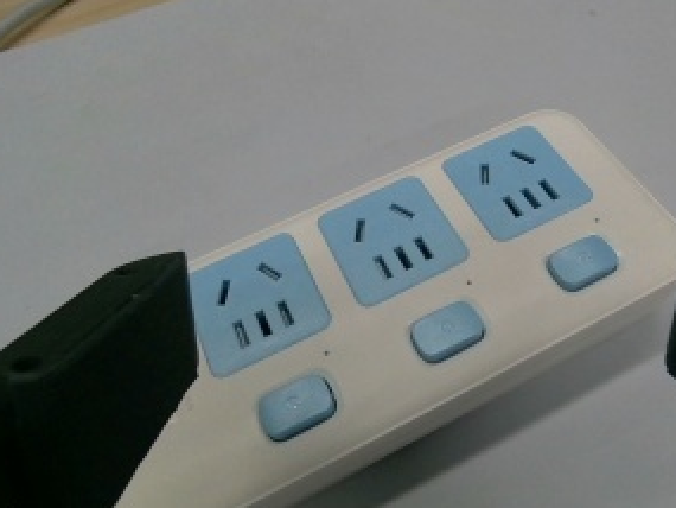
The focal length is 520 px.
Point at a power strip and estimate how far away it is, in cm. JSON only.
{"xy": [387, 307], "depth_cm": 13.7}
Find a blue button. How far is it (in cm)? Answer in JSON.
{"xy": [447, 331], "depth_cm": 13.1}
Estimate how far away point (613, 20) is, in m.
0.231
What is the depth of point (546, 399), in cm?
15.0
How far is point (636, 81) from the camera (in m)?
0.211
